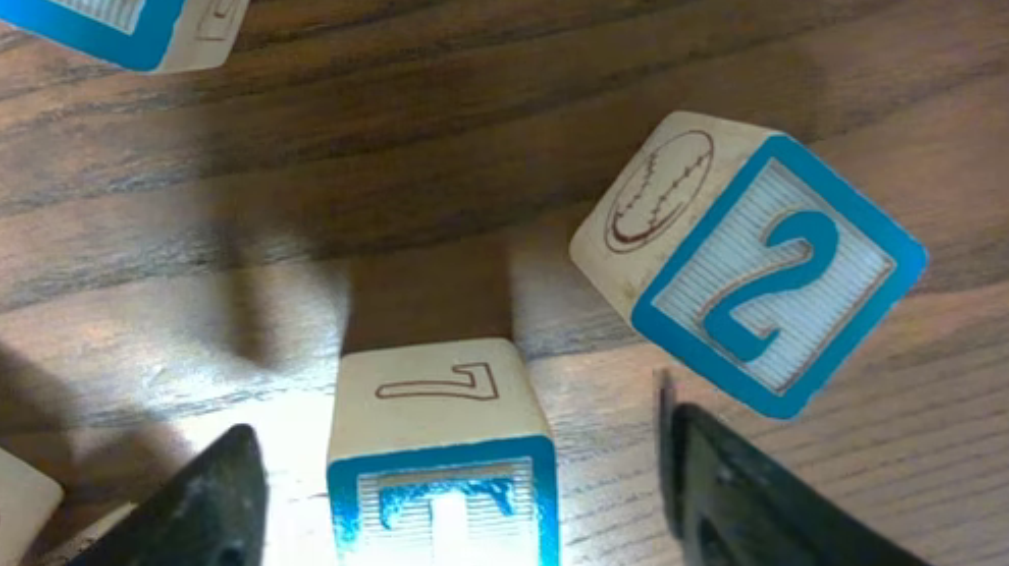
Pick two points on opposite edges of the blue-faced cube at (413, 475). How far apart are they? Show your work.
Physical size ~ 3.0 cm
Endpoints: (326, 480), (554, 467)
Apparent size = sqrt((554 - 326)**2 + (480 - 467)**2) = 228 px
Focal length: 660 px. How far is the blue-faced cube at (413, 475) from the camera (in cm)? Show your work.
Distance = focal length * physical size / apparent size = 660 * 3.0 / 228 = 8.7 cm
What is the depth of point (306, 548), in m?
0.123
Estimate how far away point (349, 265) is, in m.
0.110
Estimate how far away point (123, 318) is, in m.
0.108
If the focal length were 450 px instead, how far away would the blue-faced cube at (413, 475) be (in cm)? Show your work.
Distance = focal length * physical size / apparent size = 450 * 3.0 / 228 = 5.9 cm
